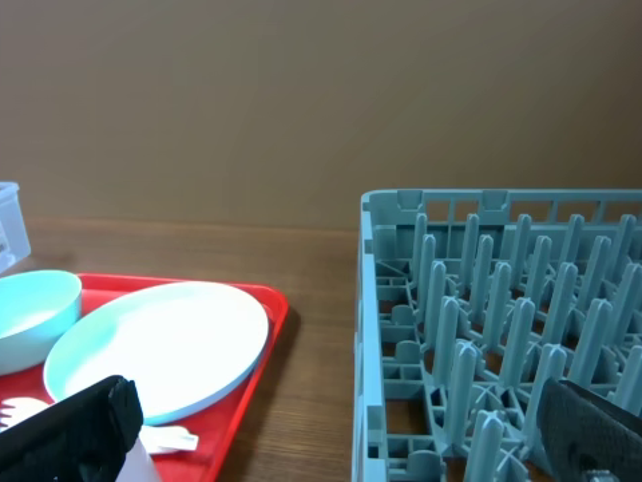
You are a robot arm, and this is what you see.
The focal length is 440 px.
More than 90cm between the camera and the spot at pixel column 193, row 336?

Nope.

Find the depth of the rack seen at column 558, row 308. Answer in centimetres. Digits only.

35.2

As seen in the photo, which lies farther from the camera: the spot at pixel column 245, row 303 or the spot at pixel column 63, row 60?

spot at pixel column 63, row 60

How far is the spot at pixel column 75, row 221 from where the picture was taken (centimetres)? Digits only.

71.5

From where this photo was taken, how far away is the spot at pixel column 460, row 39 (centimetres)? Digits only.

51.4

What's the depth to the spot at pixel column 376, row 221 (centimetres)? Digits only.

49.7

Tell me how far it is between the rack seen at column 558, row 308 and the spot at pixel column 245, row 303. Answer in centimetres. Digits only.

28.7

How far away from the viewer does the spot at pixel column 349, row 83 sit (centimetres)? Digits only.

56.1

